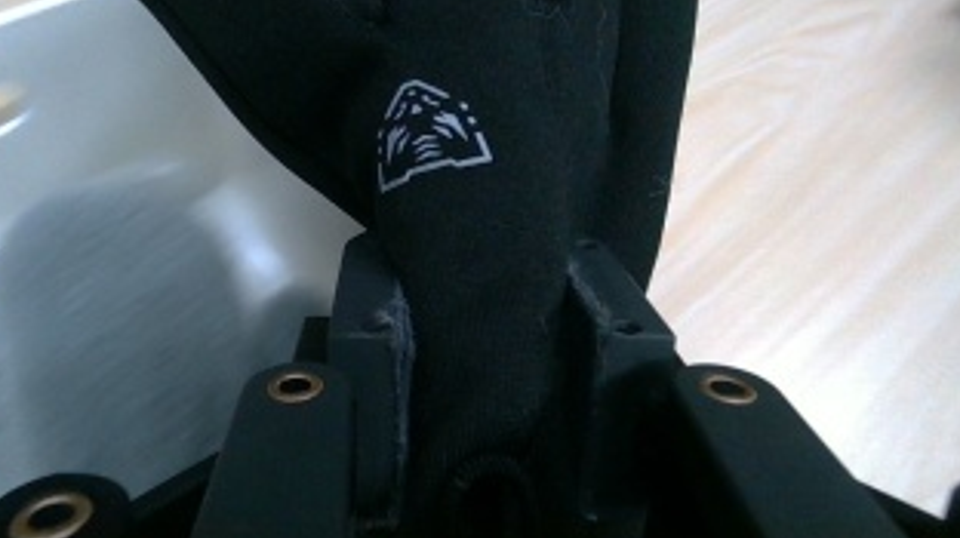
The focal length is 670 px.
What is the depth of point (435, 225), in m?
0.091
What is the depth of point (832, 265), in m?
0.312
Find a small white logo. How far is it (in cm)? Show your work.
Pixel: (429, 136)
Opposite edges: (379, 142), (471, 116)
Size in pixels = √((471 - 379)² + (142 - 116)²) = 96 px
Physical size ≈ 1.4 cm
Distance from the camera = focal length × physical size / size in pixels = 670 × 1.4 / 96 = 9.8 cm
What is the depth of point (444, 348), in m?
0.087
